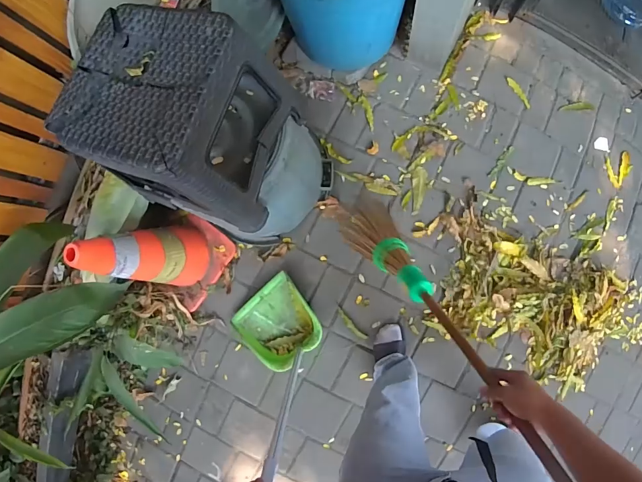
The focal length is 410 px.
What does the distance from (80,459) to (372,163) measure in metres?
1.82

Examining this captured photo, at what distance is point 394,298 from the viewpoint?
1.46 m

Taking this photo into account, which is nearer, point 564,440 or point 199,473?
point 564,440

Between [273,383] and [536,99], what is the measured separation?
1.51 metres

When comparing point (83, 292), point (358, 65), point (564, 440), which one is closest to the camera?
point (564, 440)

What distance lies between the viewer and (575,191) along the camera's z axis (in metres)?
1.36

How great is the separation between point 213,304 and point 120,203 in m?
0.57

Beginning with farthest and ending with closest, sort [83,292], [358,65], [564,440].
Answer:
1. [358,65]
2. [83,292]
3. [564,440]

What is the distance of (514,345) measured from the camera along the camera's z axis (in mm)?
1337

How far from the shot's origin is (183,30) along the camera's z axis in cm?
57.6

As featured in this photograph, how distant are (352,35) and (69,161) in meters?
0.95

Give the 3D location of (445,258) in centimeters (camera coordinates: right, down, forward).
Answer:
(44.0, 6.0, 138.7)

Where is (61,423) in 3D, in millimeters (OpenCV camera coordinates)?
(-903, 610, 1079)

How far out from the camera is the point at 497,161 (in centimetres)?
139.6

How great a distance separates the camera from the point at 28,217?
95.3 cm

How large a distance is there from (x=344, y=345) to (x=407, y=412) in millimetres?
559

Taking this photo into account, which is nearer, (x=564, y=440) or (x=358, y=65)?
(x=564, y=440)

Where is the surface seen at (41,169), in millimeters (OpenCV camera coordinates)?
(-814, -215, 963)

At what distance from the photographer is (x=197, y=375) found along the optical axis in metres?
1.49

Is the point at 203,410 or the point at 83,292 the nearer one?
the point at 83,292

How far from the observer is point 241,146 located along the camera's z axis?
3.056 feet

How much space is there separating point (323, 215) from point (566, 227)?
941mm

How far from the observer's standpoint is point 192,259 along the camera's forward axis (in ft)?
4.84
